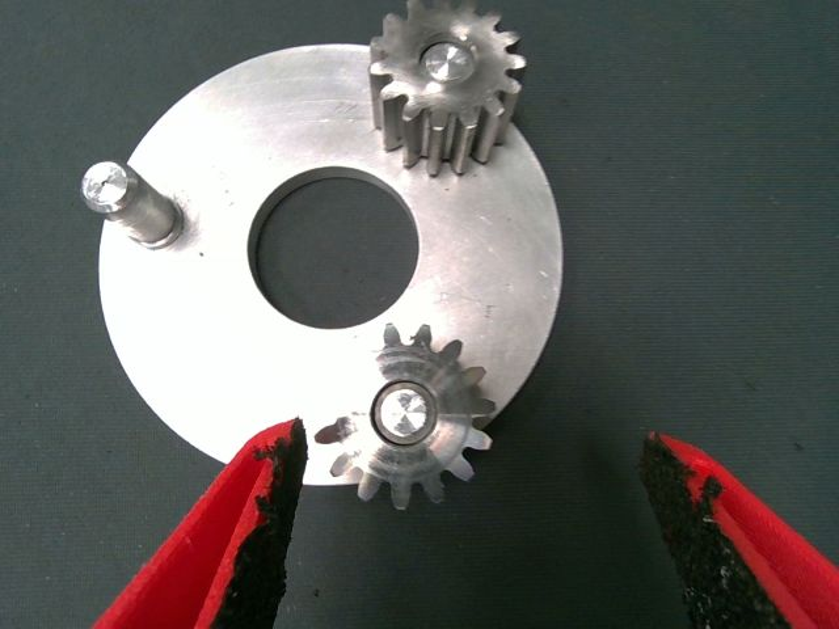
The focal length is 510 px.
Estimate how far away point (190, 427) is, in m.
0.135
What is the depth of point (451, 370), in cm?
12.0
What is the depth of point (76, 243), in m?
0.149
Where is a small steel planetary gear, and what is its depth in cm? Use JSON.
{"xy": [443, 71], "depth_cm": 12.7}
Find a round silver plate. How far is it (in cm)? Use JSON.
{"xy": [226, 367], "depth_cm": 13.7}
